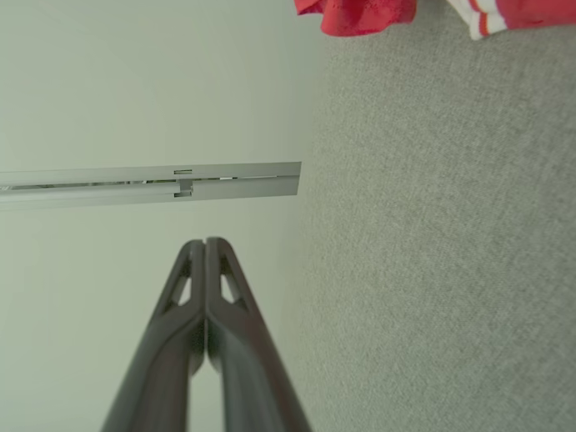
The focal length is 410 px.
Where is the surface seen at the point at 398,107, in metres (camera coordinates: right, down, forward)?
(0.060, -0.061, 0.251)

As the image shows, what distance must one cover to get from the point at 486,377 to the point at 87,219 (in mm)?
768

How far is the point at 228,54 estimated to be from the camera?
693mm

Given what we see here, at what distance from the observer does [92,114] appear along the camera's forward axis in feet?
2.236

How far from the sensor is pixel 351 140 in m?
0.310

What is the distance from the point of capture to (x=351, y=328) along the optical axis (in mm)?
316

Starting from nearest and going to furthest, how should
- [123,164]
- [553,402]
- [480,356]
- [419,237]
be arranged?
[553,402] < [480,356] < [419,237] < [123,164]

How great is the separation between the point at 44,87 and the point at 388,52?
2.034 ft

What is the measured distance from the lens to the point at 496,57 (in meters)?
0.183

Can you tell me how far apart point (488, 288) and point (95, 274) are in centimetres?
83.7

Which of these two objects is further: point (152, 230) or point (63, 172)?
point (152, 230)

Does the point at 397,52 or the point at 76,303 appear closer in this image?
the point at 397,52

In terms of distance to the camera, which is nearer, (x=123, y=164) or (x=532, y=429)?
(x=532, y=429)

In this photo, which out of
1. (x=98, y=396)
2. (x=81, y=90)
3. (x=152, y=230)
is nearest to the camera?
(x=81, y=90)

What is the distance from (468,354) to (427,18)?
0.161 m

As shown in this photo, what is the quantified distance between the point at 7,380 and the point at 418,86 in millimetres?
1196

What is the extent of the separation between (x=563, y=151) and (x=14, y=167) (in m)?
0.811

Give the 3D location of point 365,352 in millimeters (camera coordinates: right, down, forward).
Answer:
(50, 92, 296)

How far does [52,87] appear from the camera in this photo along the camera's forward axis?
2.103 ft

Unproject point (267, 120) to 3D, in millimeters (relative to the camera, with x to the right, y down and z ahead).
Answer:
(-38, -176, 771)

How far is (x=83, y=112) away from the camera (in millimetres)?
675

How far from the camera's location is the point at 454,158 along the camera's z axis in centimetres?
20.8

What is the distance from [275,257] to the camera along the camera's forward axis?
0.927m
